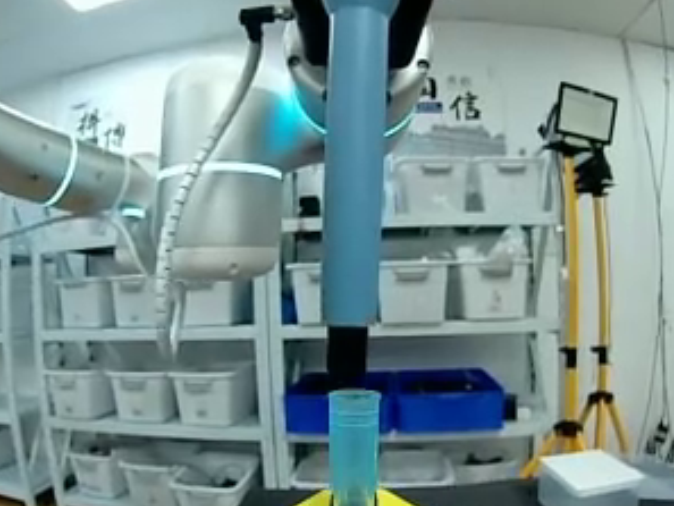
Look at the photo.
viewer distance to the spot at (321, 346): 2.3 m
point-to-point distance the spot at (80, 436)–the spot at (146, 364): 0.6 m
point-to-point distance the spot at (602, 221)–the spot at (66, 479): 3.0 m
the spot at (602, 221) range from camera: 1.9 m
